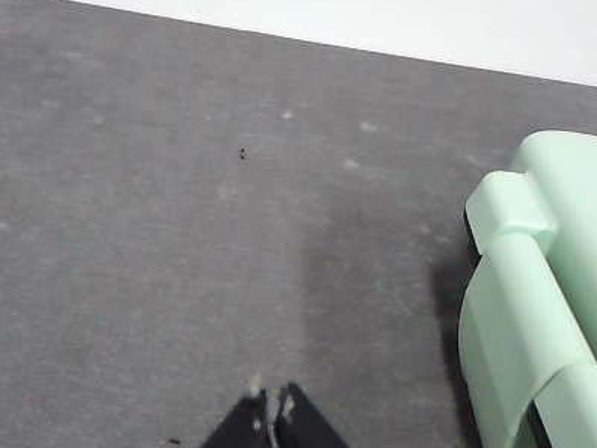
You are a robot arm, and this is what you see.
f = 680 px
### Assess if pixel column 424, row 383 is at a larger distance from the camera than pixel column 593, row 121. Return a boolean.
false

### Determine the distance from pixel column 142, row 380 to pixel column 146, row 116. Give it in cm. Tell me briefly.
The distance is about 25.7 centimetres.

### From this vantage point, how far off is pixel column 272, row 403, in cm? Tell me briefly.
Roughly 27.7 centimetres.

